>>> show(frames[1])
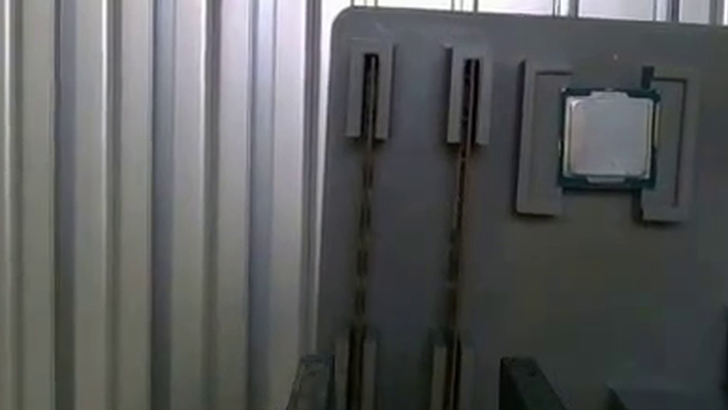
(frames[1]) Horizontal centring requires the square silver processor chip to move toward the left.
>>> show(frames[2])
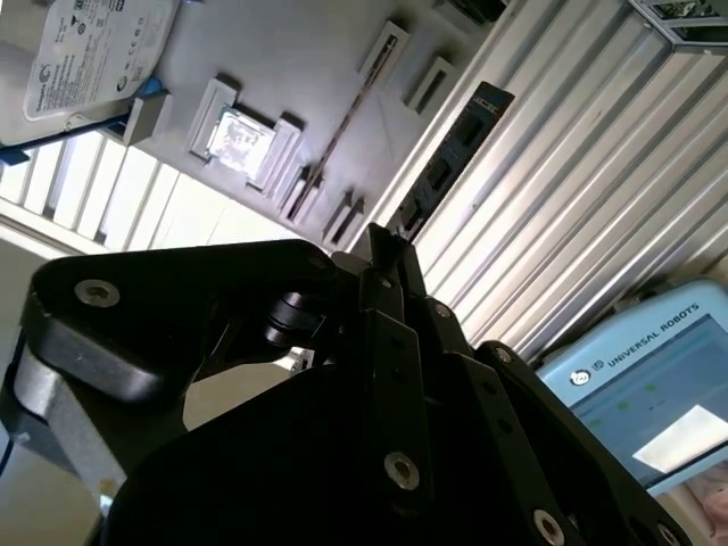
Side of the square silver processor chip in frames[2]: left.
